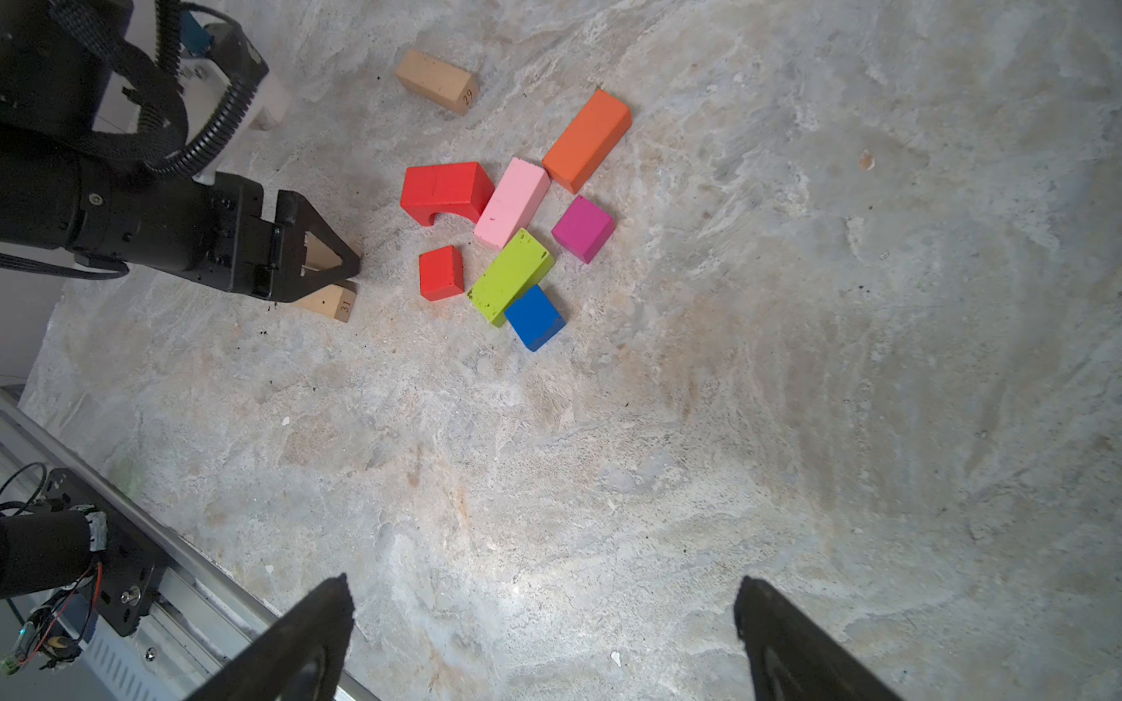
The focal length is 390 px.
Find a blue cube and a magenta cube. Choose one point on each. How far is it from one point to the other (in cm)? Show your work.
Blue cube: at (535, 319), depth: about 26.2 cm
Magenta cube: at (586, 225), depth: about 26.1 cm
Difference in the image plane: about 6.8 cm
Depth difference = 26.2 - 26.1 = 0.1 cm
Distance = sqrt(difference in the image plane^2 + depth difference^2) = sqrt(6.8^2 + 0.1^2) = 6.8 cm
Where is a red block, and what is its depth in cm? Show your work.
Pixel: (453, 188)
Edge pixels: (401, 198), (493, 190)
Apparent size = sqrt((493 - 401)^2 + (198 - 190)^2) = 92 px
Physical size: about 7.1 cm
Depth = focal length * physical size / apparent size = 390 * 7.1 / 92 = 30.1 cm
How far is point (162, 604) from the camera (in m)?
0.350
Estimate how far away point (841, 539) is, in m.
0.205
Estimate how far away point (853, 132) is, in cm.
23.1
